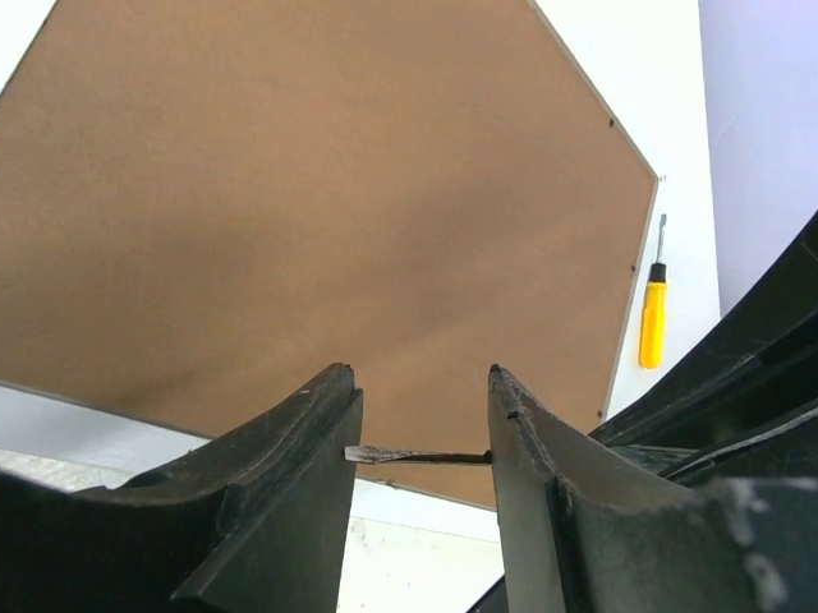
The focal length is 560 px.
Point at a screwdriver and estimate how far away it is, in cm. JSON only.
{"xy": [651, 341], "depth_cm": 52.0}
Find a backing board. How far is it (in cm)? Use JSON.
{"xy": [308, 184], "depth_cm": 24.5}
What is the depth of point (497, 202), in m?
0.338
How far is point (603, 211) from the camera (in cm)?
43.1
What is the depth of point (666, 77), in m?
0.547
